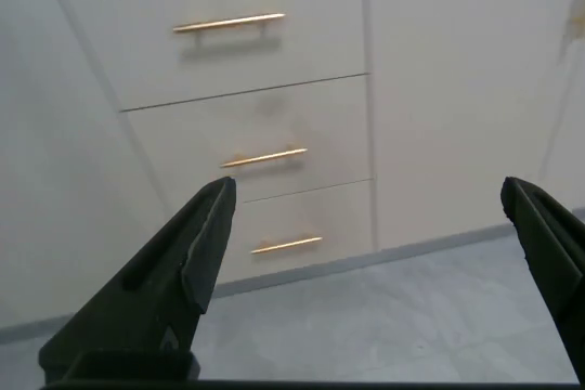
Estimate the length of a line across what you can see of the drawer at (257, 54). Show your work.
Physical span ≈ 39.3 cm
Endpoints: (95, 54), (363, 54)
Span in pixels = 363 - 95 = 268 px
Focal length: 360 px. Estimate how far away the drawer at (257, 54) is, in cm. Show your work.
Depth = focal length × physical span / span in pixels = 360 × 39.3 / 268 = 52.8 cm
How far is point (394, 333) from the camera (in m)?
0.818
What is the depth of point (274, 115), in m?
0.614
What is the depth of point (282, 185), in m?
0.713
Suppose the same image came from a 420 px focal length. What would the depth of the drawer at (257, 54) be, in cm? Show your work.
Depth = focal length × physical span / span in pixels = 420 × 39.3 / 268 = 61.6 cm
